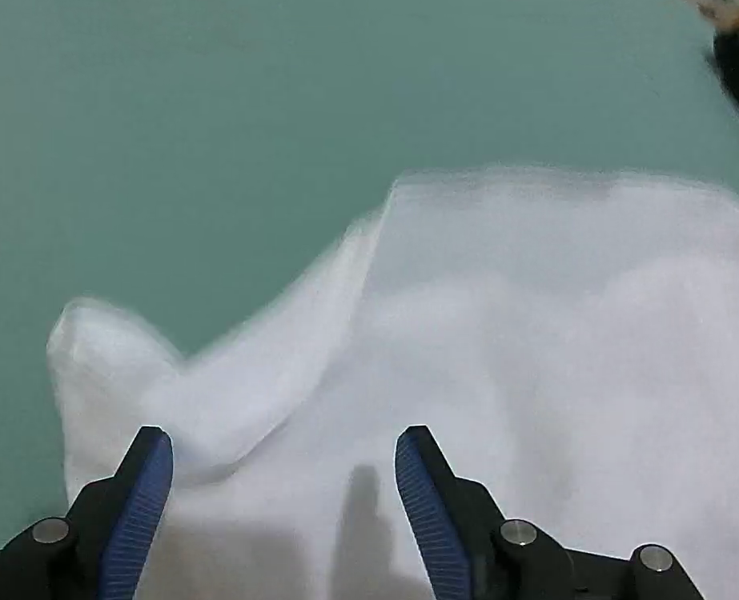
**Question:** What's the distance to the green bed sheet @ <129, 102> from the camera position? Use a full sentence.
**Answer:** The camera is separated from the green bed sheet @ <129, 102> by 22.0 centimeters.

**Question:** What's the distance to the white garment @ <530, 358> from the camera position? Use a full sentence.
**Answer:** The camera is separated from the white garment @ <530, 358> by 18.0 centimeters.

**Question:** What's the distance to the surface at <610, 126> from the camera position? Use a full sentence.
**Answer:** The camera is separated from the surface at <610, 126> by 31.9 centimeters.

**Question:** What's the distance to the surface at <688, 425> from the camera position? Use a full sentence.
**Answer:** The camera is separated from the surface at <688, 425> by 18.5 centimeters.

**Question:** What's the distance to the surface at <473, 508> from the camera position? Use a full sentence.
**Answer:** The camera is separated from the surface at <473, 508> by 8.6 centimeters.

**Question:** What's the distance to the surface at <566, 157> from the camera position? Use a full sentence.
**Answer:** The camera is separated from the surface at <566, 157> by 27.9 centimeters.

